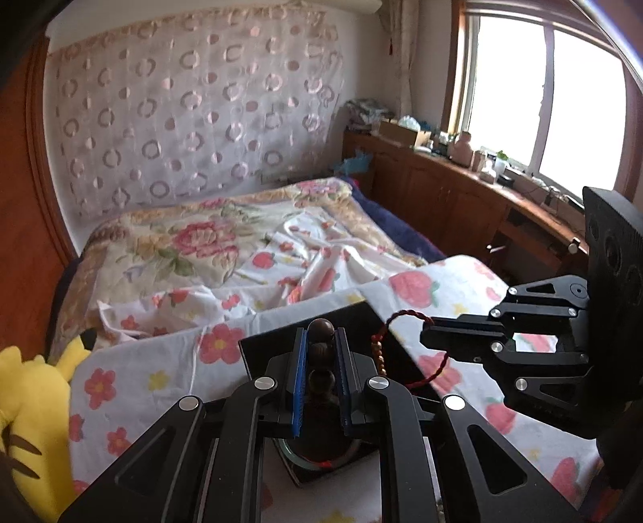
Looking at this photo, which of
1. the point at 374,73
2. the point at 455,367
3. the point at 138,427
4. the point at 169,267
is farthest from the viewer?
the point at 374,73

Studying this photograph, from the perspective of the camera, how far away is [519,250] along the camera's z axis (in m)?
1.035

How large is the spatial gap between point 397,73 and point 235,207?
173.8 cm

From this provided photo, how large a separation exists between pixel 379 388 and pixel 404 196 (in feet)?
5.677

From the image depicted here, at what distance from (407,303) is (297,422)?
276mm

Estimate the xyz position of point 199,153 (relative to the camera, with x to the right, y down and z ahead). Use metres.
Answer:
(-0.889, -0.876, 1.497)

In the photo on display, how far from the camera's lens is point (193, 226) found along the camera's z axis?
93.8 centimetres

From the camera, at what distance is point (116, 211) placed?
1.357 m

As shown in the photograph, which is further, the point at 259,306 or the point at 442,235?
the point at 442,235

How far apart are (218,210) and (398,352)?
1078 mm

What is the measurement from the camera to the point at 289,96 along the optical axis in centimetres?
152.1

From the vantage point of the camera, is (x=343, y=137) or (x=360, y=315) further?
(x=343, y=137)

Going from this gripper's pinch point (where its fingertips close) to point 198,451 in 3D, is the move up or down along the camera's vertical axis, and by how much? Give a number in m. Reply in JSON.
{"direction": "down", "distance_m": 0.017}

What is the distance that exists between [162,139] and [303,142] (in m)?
1.104

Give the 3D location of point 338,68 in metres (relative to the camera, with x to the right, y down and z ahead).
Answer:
(0.138, -1.667, 1.501)

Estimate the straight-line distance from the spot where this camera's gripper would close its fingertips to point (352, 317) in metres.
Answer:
0.106

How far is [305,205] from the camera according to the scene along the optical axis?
1134 millimetres

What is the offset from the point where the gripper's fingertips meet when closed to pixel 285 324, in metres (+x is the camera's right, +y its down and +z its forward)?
(-0.040, 0.023, 0.145)

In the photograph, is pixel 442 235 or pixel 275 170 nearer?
pixel 442 235

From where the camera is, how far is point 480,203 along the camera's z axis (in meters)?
1.110

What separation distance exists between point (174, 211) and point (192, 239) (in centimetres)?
32.3

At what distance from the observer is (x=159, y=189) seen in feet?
4.871

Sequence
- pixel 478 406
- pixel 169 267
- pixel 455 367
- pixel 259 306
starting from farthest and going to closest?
pixel 169 267
pixel 259 306
pixel 455 367
pixel 478 406

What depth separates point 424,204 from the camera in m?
1.469

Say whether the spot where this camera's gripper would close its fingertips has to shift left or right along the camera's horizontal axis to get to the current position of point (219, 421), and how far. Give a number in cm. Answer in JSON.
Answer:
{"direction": "left", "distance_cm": 3.2}

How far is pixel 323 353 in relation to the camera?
11.2cm

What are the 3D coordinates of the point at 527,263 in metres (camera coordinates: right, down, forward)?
(1.127, -0.058, 1.006)
